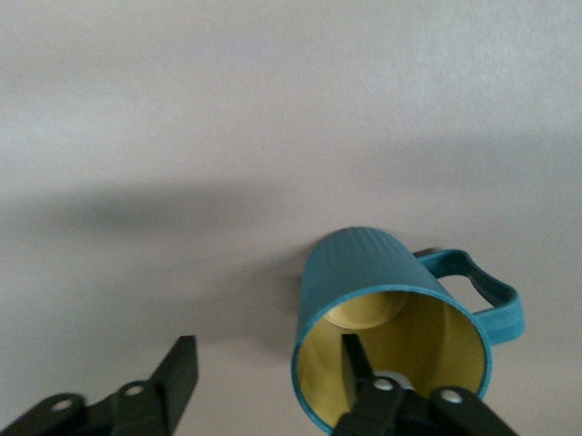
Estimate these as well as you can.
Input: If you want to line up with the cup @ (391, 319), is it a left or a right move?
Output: right
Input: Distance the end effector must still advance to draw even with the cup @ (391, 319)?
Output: 5.8 cm
